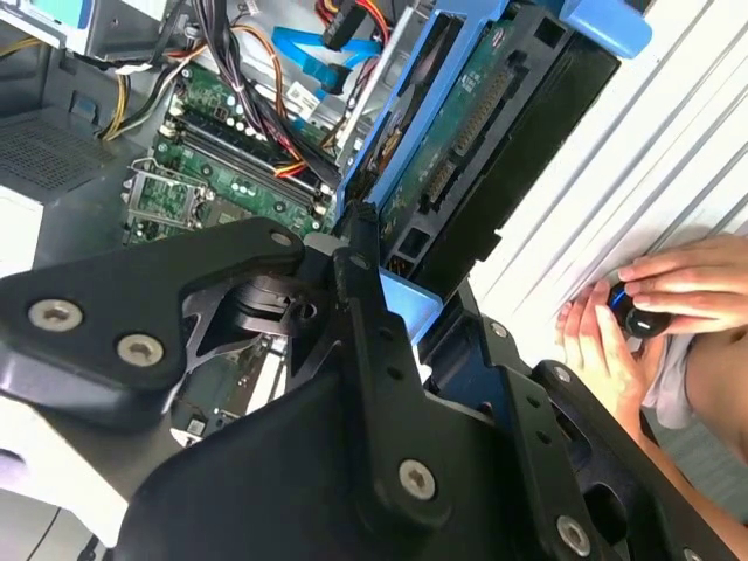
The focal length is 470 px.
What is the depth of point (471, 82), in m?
0.115
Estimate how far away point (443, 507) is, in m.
0.061
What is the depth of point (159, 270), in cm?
8.1
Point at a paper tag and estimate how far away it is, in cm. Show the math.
Position in the image: (297, 94)
Edges: (290, 88), (313, 111)
Size in pixels = sqrt((313 - 290)**2 + (111 - 88)**2) = 33 px
Real size ~ 2.4 cm
Distance = focal length * real size / size in pixels = 470 * 2.4 / 33 = 34.2 cm
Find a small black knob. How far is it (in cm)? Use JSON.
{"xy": [639, 324], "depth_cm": 45.5}
